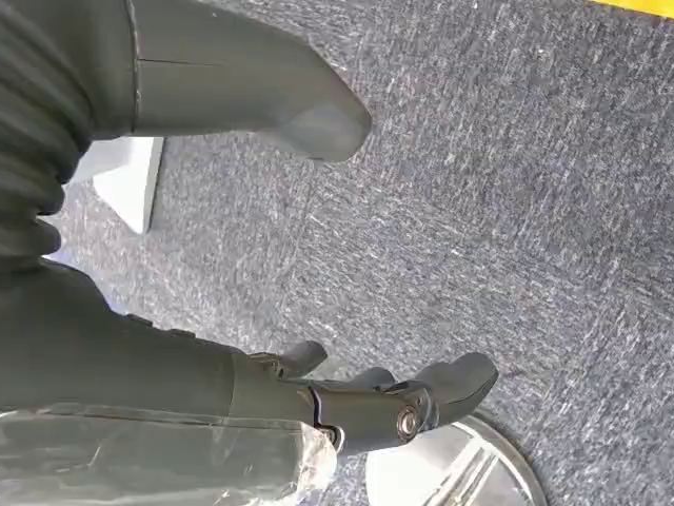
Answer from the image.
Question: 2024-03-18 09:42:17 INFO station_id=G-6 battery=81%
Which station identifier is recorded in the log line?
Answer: The recorded station identifier is G-6.

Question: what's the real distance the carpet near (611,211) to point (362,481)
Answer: Between the carpet near (611,211) and point (362,481), the distance is 55.6 centimeters.

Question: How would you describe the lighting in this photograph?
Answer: Bright and fairly even

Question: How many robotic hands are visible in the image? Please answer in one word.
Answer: One

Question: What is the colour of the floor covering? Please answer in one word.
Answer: Grey

